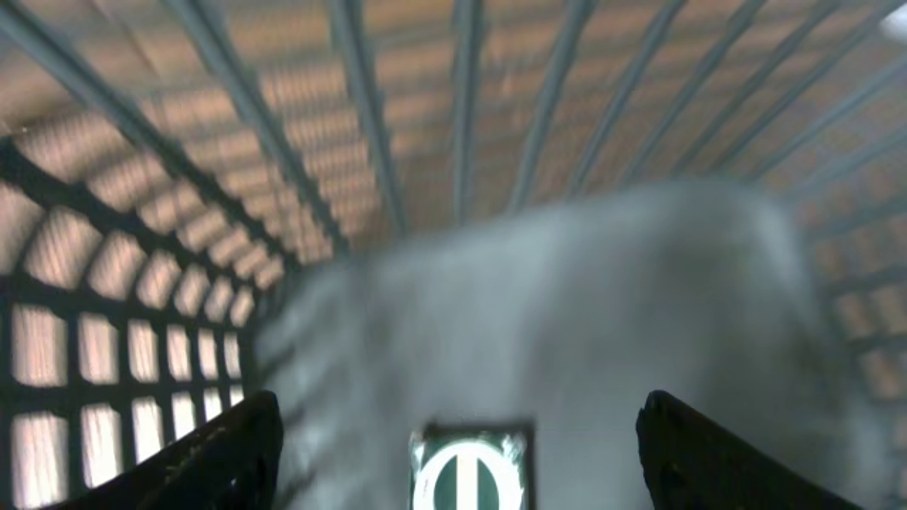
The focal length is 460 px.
Compute the x-y correction (gripper frame, no approach) needed to point the gripper at the green wipes packet at [471, 461].
8 mm right and 138 mm down.
how far away is the green wipes packet at [471, 461] from the camera in this shot
About 249 mm.
